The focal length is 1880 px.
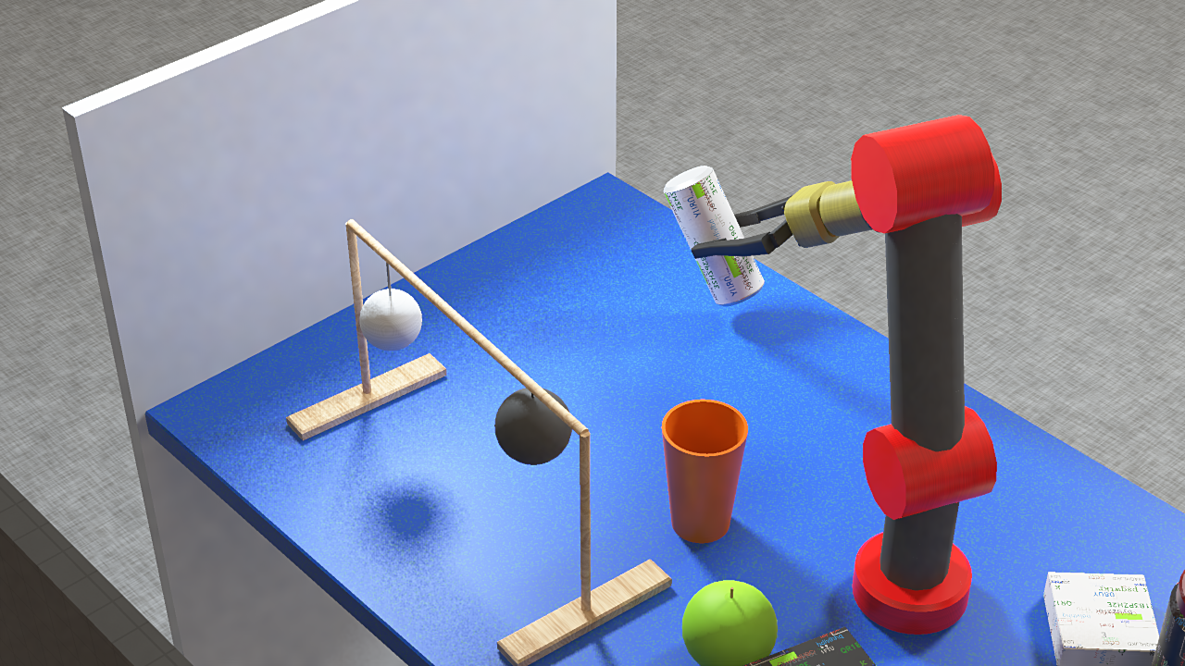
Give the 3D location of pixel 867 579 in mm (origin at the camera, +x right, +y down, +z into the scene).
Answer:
(229, 205, 1568)

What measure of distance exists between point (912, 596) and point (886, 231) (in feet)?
1.10

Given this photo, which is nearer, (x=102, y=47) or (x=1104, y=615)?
(x=1104, y=615)

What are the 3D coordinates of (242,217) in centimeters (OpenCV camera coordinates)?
(-32.8, -10.8, 176.4)

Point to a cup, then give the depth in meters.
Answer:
[700,474], 1.590 meters

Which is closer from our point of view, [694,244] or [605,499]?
[605,499]

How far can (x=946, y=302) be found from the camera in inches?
56.02

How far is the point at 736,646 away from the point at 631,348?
0.45 metres

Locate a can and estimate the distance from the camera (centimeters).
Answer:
(710, 224), 183.0 centimeters

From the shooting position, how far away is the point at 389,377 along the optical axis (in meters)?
1.81

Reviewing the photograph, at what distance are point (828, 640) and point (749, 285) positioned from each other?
0.45 meters

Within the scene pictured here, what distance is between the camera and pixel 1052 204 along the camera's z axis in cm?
336.1

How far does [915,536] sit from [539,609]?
0.32 metres

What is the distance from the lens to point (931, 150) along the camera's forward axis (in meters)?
1.37

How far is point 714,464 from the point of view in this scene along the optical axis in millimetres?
1581

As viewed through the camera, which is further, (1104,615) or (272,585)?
(272,585)

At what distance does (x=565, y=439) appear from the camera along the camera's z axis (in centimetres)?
151.2

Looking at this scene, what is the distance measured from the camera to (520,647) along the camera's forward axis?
5.054 ft

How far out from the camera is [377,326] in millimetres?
1655
